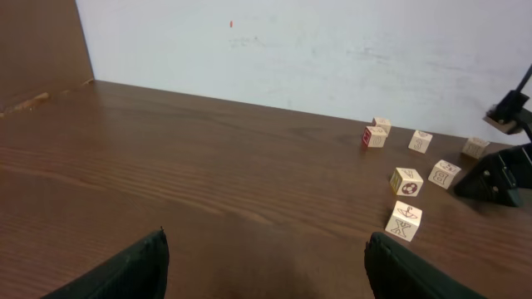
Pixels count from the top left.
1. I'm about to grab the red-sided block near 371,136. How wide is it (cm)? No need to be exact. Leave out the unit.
4
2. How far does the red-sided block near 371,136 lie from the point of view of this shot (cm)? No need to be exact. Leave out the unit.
49
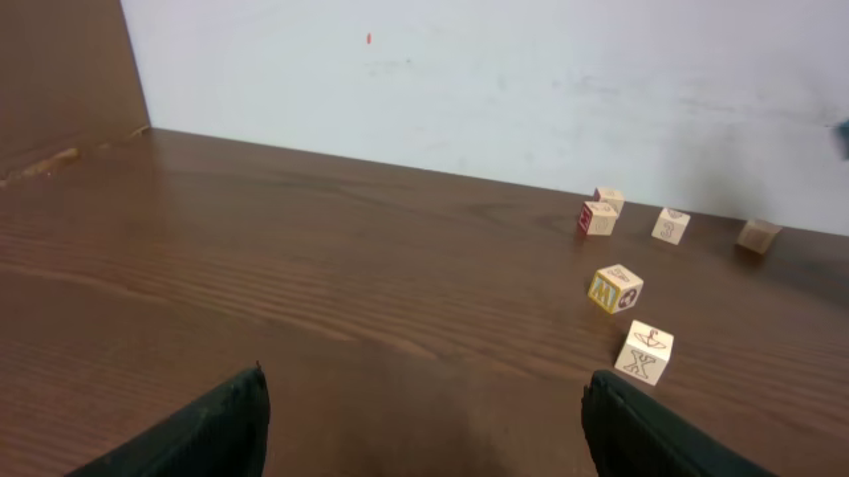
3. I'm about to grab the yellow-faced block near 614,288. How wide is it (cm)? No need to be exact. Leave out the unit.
4
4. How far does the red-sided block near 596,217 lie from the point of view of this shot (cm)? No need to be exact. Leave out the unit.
49
